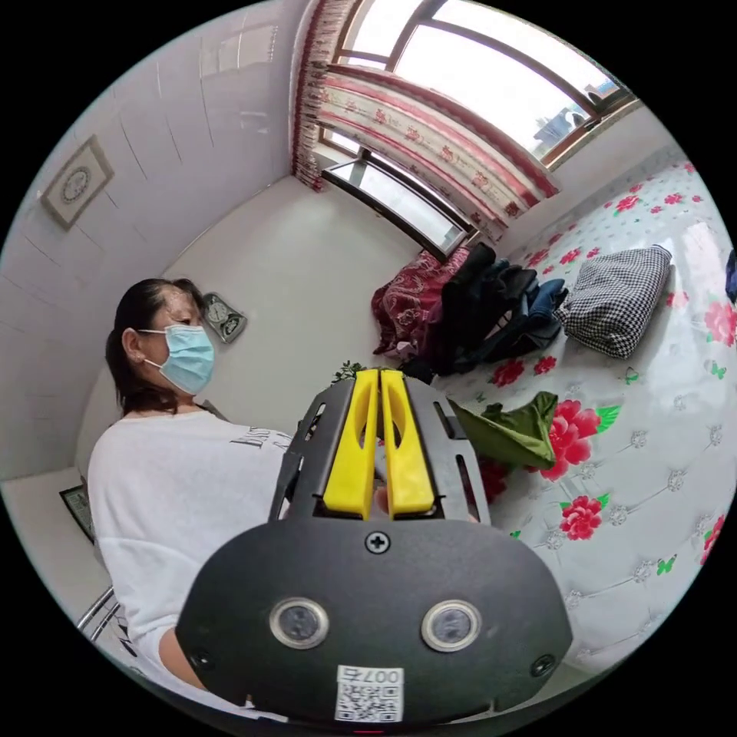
Operator: Give me the range from the camera to pixel (269, 233). Tell me briefly.
Robot: From the lens, pixel (269, 233) is about 7.5ft away.
Operator: Pixel (442, 384) and pixel (332, 241): which of them is farther from the lens? Tell me briefly.
Robot: Looking at pixel (442, 384) and pixel (332, 241), the one further back is pixel (332, 241).
Operator: Estimate how far from the lens pixel (408, 279) is. Tell me briefly.
Robot: The estimated depth of pixel (408, 279) from the camera is 6.9ft.
